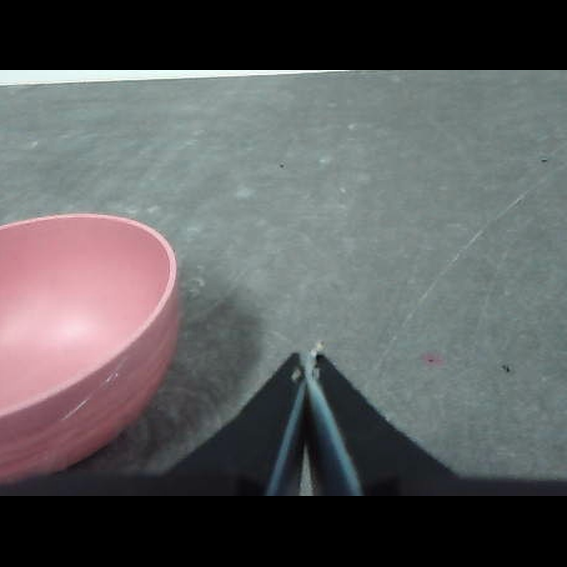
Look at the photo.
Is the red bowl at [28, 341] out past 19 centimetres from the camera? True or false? true
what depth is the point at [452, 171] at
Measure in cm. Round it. 46
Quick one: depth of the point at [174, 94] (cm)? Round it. 72
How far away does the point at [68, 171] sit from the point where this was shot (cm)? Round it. 55
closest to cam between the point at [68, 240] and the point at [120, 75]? point at [68, 240]
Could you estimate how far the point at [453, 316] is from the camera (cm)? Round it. 32
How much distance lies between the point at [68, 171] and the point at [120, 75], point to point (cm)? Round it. 30
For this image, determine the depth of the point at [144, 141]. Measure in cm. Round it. 59
